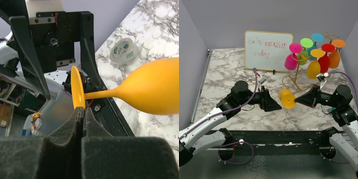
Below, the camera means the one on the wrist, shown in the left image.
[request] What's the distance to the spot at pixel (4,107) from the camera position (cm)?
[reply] It's roughly 242.5 centimeters from the lens.
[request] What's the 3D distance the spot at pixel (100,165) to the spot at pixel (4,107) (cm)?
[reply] About 279.9 centimeters, straight-line.
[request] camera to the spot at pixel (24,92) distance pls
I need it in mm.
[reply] 2451 millimeters.
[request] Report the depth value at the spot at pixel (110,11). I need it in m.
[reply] It's about 0.735 meters away.
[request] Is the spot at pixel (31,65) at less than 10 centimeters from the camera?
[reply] no
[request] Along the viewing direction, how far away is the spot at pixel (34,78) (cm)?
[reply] Maybe 23.8 centimeters.
